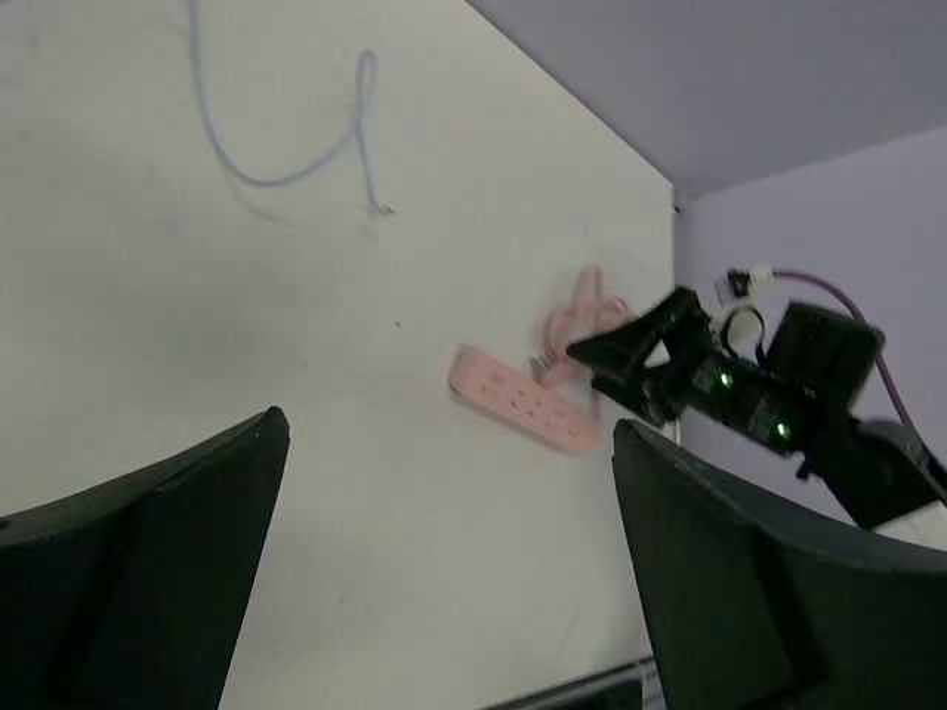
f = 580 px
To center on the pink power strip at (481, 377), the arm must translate right.
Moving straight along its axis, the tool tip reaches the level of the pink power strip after 0.266 meters.
